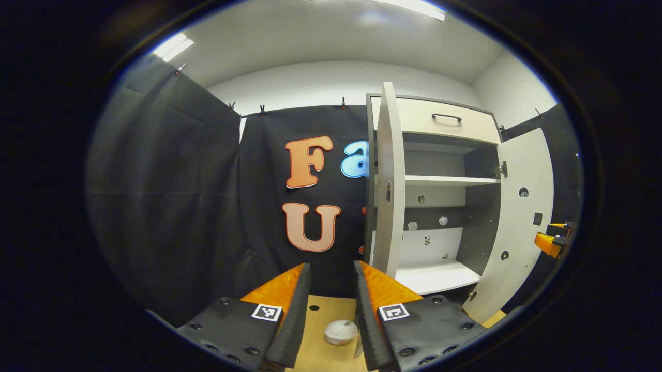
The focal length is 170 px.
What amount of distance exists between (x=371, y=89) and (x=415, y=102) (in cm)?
152.4

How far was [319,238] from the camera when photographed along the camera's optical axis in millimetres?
932

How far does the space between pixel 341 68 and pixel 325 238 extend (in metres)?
2.264

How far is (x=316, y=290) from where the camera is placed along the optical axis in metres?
0.927

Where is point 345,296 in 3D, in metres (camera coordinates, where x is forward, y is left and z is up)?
(0.886, -0.106, -0.825)

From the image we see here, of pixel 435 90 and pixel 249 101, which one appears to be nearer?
pixel 435 90

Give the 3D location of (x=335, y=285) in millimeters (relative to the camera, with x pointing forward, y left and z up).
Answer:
(905, -36, -714)

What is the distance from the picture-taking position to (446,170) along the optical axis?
0.652m

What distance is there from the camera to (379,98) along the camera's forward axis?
46.1cm

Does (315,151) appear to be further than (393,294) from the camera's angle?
Yes

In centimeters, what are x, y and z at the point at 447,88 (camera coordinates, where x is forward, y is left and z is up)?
(136.5, -154.9, 151.1)

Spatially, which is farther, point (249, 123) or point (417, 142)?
point (249, 123)

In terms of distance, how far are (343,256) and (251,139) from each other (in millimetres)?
1037

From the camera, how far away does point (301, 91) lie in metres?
1.689

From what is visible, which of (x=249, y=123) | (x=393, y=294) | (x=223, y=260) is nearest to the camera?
(x=393, y=294)

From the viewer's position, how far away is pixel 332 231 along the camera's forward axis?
3.010 feet

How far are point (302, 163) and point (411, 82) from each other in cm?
185.0

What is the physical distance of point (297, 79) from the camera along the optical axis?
5.607 feet

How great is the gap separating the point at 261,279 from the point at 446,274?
43.38 inches

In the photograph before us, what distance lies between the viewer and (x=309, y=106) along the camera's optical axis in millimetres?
1003

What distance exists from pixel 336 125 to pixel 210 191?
0.831 m

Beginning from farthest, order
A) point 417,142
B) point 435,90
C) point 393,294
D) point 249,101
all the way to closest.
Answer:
point 249,101
point 435,90
point 417,142
point 393,294

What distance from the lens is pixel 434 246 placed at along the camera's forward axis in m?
0.652
